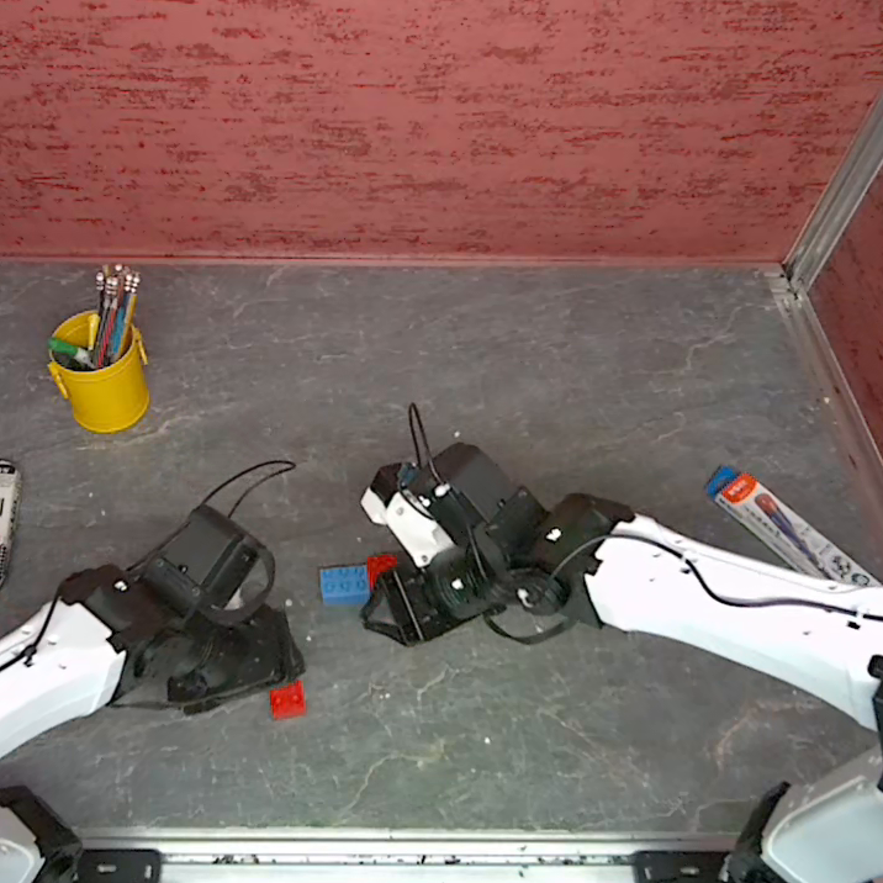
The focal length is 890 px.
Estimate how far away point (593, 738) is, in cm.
84.6
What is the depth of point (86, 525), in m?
0.98
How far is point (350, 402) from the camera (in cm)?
108.8
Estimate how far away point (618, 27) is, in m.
0.99
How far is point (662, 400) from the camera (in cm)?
110.2
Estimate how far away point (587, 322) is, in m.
1.18
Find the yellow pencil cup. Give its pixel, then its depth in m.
(114, 396), 1.036 m
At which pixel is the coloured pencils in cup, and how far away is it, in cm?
(119, 286), 97.0 cm
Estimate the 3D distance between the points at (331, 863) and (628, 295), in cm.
78.5
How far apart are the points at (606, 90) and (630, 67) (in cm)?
4.3
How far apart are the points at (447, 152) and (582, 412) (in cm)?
36.4
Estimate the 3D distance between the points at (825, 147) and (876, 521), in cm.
46.3
